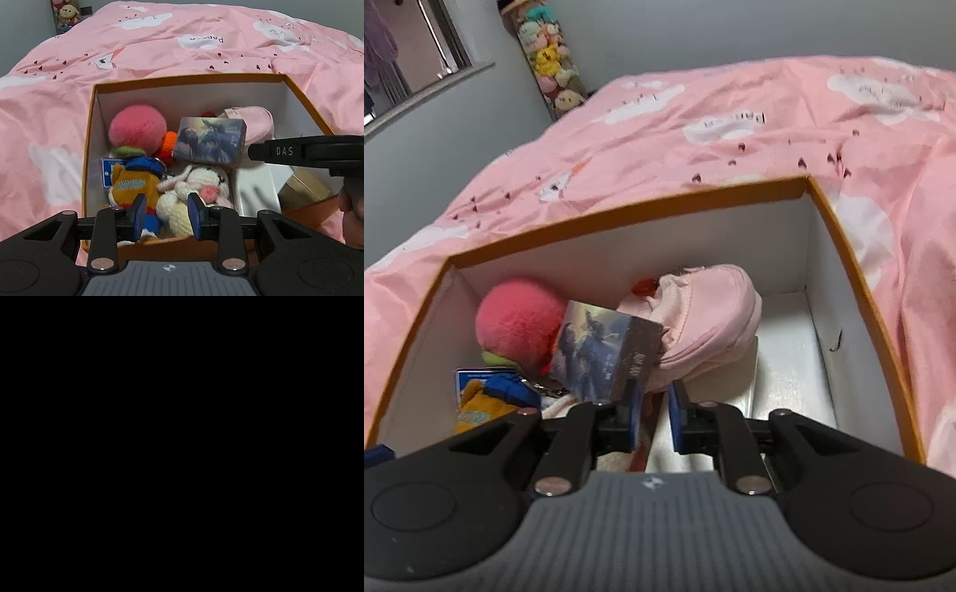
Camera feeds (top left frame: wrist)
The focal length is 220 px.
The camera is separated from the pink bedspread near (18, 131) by two hundred seventy-seven millimetres.
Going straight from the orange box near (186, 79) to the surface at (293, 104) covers one hundred seventy-three millimetres.
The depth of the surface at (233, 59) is four hundred seventy-four millimetres.
